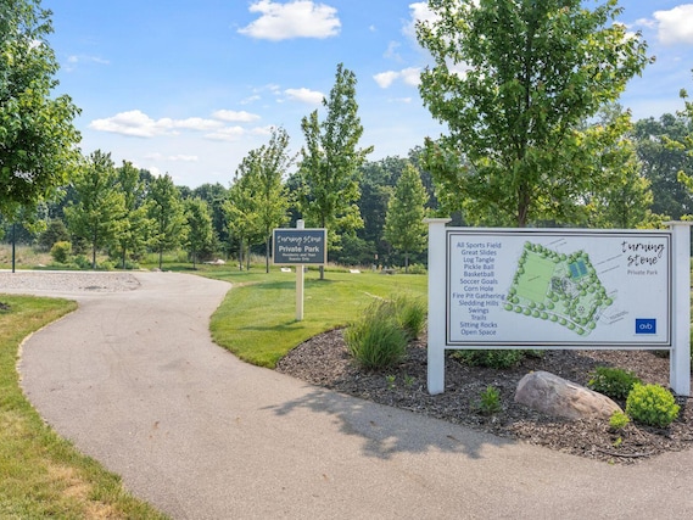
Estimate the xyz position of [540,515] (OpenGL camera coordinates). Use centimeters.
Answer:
(134, -177, -409)

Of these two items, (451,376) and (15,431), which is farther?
(451,376)

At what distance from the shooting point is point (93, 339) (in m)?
10.4

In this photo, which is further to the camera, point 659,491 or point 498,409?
point 498,409

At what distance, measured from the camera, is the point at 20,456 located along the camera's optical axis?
191 inches

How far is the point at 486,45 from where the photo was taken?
29.8 feet

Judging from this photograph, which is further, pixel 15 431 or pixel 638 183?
pixel 638 183

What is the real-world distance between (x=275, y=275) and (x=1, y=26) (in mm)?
16873

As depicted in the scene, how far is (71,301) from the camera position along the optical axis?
14621 millimetres

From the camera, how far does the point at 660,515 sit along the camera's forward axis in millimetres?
4148

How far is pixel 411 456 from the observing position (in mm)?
5163

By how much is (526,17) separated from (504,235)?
3861mm

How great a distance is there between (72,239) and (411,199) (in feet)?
89.6

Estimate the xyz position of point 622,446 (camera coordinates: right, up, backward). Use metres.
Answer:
(2.58, -1.74, -5.51)

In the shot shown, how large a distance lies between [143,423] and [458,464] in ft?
10.4

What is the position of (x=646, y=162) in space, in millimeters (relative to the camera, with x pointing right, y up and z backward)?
(33682, 10954, -66490)

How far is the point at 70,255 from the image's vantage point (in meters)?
41.6

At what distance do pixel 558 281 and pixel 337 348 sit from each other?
3.53 metres

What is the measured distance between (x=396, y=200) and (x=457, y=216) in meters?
22.5

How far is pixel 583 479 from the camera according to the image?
15.6 feet

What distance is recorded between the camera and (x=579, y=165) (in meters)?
8.79

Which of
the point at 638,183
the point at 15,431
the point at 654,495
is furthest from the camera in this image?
the point at 638,183

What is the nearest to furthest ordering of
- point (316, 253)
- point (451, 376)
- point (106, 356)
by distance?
point (451, 376) → point (106, 356) → point (316, 253)
